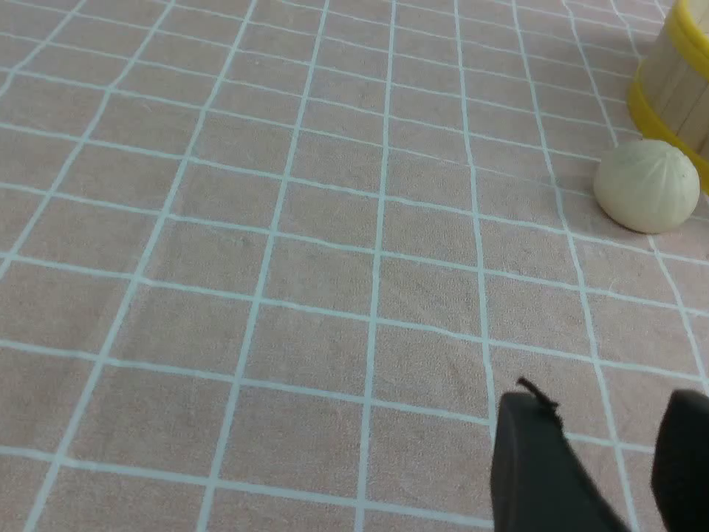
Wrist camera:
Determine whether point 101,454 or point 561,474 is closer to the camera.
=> point 561,474
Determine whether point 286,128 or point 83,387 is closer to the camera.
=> point 83,387
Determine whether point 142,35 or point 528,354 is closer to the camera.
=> point 528,354
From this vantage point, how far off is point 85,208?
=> 282mm
